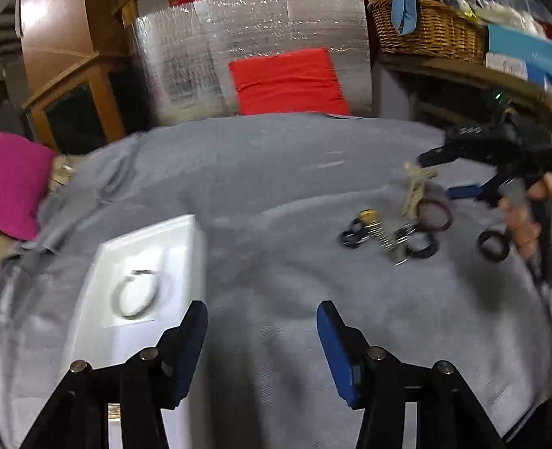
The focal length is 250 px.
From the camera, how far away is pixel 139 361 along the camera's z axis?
2.45 inches

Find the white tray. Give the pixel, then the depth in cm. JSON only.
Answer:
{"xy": [179, 232], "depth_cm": 26.9}

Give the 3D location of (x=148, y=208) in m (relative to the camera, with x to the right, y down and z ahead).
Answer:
(-0.229, -0.032, 0.406)

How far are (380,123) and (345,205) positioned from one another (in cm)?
49.4

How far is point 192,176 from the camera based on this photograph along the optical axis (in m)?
0.511

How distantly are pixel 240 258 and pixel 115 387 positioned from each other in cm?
23.4

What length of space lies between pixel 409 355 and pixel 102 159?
75.1 centimetres

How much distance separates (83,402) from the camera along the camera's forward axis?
0.134 ft

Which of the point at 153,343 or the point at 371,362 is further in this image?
the point at 153,343

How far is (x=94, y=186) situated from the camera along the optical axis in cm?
48.8

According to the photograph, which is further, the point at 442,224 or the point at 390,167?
the point at 390,167

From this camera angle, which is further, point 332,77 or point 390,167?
point 332,77

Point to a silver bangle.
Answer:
(135,294)

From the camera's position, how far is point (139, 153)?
568 millimetres

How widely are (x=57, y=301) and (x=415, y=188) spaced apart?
0.560 m

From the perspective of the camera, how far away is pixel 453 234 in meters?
0.257

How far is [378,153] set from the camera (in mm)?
473

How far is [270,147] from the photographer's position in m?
0.578

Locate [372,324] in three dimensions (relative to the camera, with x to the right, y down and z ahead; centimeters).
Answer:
(8.6, 8.5, 19.2)
